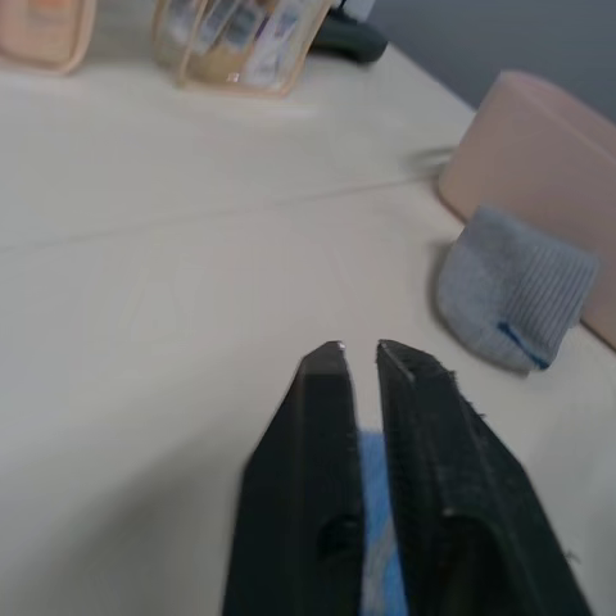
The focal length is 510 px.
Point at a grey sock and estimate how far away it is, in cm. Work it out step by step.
Position in the image: (513, 282)
Endpoints: (445, 261), (575, 324)
Apparent size = √((575 − 445)² + (324 − 261)²) = 144 px
Physical size ≈ 8.1 cm
Depth = focal length × physical size / apparent size = 510 × 8.1 / 144 = 28.7 cm
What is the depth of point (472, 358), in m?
0.272
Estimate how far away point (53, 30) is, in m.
0.273
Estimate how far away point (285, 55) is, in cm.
38.5
